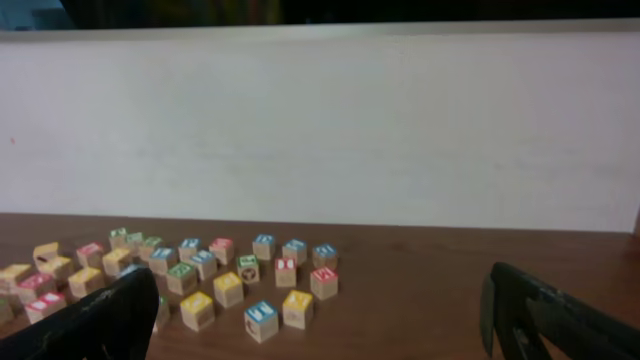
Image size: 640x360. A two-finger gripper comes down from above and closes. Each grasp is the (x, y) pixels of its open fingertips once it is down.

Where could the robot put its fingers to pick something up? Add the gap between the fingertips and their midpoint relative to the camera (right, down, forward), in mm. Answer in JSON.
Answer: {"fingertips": [[280, 309], [318, 320]], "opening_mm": 53, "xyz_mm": [-22, 175, 415]}

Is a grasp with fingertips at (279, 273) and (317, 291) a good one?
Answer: No

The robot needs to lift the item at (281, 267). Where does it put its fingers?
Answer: [[269, 277], [302, 277]]

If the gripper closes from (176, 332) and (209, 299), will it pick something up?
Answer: Yes

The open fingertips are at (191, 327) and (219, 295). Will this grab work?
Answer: No

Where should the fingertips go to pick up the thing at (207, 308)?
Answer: [[170, 326], [226, 311]]

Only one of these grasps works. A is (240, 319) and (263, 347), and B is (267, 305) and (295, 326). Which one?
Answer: A

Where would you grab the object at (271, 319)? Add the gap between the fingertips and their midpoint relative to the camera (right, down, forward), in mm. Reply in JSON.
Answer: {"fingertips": [[241, 314], [278, 344]], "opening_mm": 71, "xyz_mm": [-70, 184, 394]}

